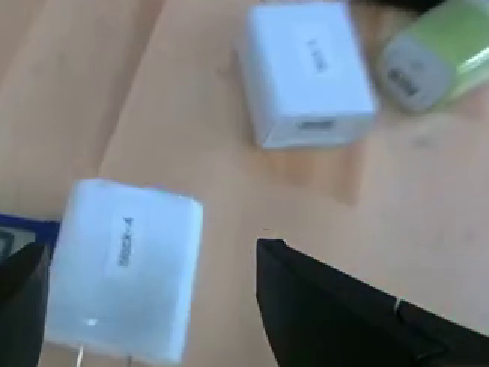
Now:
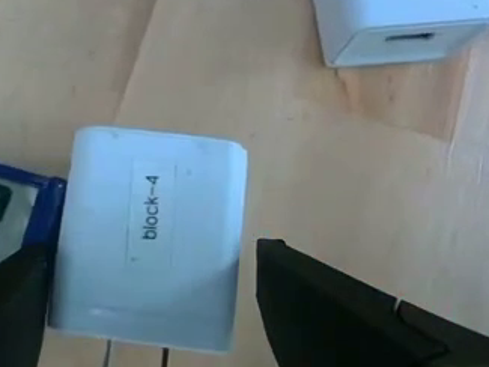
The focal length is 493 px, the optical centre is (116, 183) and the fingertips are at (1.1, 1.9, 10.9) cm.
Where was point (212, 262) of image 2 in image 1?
[172, 287]
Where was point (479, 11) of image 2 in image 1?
[361, 105]
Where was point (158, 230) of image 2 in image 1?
[131, 260]
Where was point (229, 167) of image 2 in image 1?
[189, 216]
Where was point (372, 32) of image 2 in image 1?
[288, 118]
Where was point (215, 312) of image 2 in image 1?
[174, 327]
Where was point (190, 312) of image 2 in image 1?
[154, 324]
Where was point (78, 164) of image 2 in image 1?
[72, 207]
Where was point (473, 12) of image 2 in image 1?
[357, 106]
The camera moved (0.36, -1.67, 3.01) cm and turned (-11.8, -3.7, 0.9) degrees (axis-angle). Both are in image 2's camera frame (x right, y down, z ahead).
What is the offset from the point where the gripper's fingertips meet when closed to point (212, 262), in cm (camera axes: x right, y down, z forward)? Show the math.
Same point in image 1: (172, 287)
Lens distortion: small
With the camera's turn undone = (172, 287) rotated by (11.8, 3.7, -0.9) degrees = (204, 183)
Shift in y = 183 - 262 = -79 px
Pixels from centre = 183 - 183 = 0 px
Depth = (focal length · move down - pixels from centre · move ahead) / shift = (493 · (-1.67) - 0 · 3.01) / (-79) = (-823.31 - 0) / (-79) = -823.31 / (-79) = 10.4 cm
Right of the camera = (x - centre x) · depth / focal length = (212 - 116) · 10.4 / 493 = 2.0 cm
Down from the camera = (y - centre y) · depth / focal length = (262 - 183) · 10.4 / 493 = 1.7 cm
Offset = (right, down, depth) - fingertips = (2.0, 1.7, 10.4) - (1.1, 1.9, 10.9) = (0.9, -0.2, -0.5) cm
Would the fingertips close on that exact spot? yes
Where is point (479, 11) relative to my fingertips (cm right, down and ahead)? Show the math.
Same point in image 1: (361, 105)
Lens distortion: small
With the camera's turn undone = (361, 105) rotated by (11.8, 3.7, -0.9) degrees = (416, -14)
Shift in x = 416 - 479 = -63 px
Pixels from centre = 416 - 116 = 300 px
Depth = (focal length · move right - pixels from centre · move ahead) / shift = (493 · 0.36 - 300 · 3.01) / (-63) = (177.48 - 903) / (-63) = -725.52 / (-63) = 11.5 cm
Right of the camera ≈ 8.6 cm
Down from the camera ≈ -4.1 cm
Offset = (right, down, depth) - fingertips = (8.6, -4.1, 11.5) - (1.1, 1.9, 10.9) = (7.5, -6.0, 0.6) cm
Would the fingertips close on that exact spot? no
